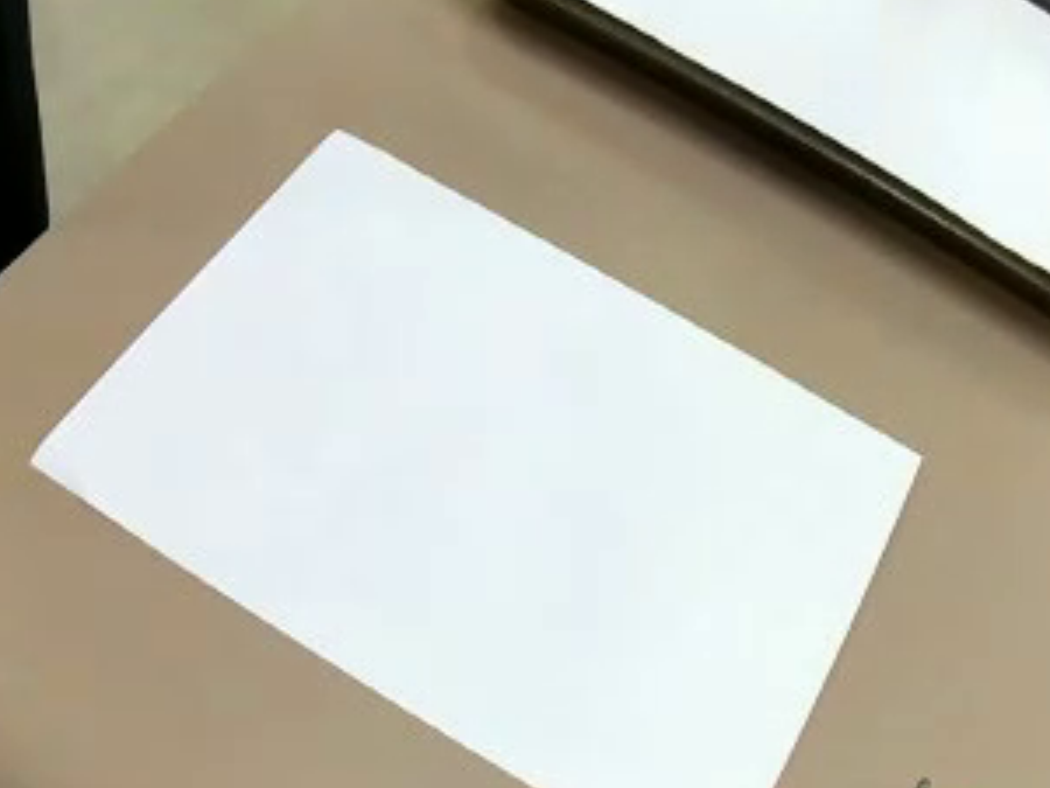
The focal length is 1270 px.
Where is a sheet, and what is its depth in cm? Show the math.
Pixel: (582, 537)
Opposite edges: (173, 305), (823, 677)
Apparent span = sqrt((823 - 173)^2 + (677 - 305)^2) = 749 px
True span: about 29.3 cm
Depth = focal length * true span / apparent span = 1270 * 29.3 / 749 = 49.7 cm
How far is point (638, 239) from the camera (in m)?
0.552
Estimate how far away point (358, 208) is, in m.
0.535
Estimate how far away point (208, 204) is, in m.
0.524
